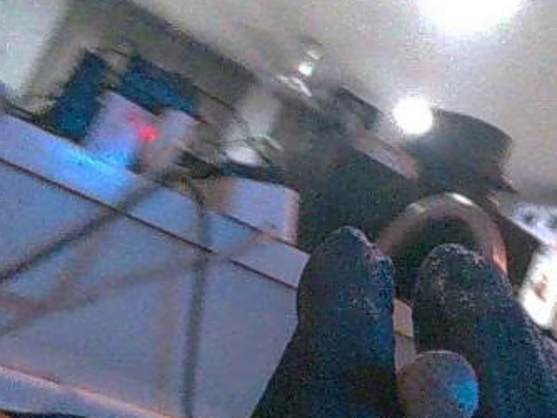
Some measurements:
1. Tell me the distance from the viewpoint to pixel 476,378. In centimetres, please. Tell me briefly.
Measured from the camera, pixel 476,378 is 6.7 centimetres away.
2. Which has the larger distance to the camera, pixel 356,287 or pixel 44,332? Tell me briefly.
Seen from the camera, of pixel 356,287 and pixel 44,332 the further one is pixel 44,332.
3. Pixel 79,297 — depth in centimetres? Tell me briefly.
In this image, the depth of pixel 79,297 is roughly 58.7 centimetres.
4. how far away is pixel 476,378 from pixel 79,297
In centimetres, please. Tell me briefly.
The distance separating pixel 79,297 and pixel 476,378 is roughly 55.6 centimetres.
